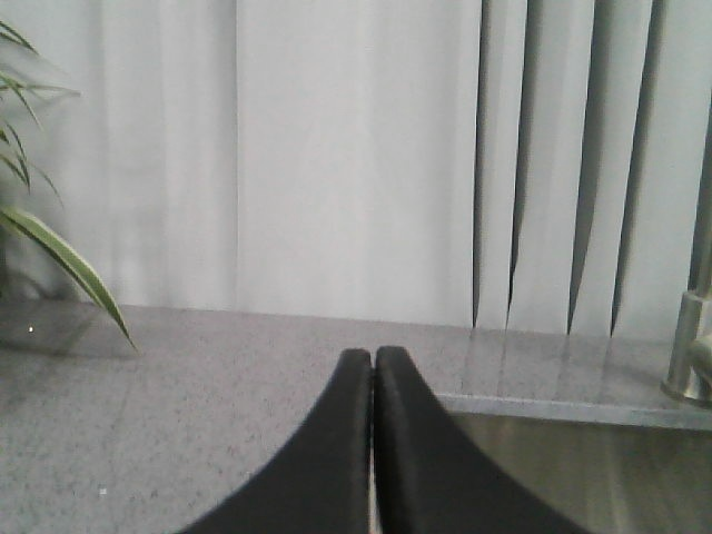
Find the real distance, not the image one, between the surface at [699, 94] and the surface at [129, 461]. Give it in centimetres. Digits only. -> 59.6
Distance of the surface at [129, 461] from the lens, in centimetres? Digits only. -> 35.0
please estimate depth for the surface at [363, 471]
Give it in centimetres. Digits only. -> 7.2
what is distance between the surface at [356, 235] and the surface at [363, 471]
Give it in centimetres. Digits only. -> 54.3
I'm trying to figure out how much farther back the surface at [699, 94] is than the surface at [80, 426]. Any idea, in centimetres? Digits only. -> 15.9
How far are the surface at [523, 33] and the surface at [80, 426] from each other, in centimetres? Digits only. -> 51.8
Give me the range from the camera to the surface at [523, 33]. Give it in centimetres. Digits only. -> 54.6
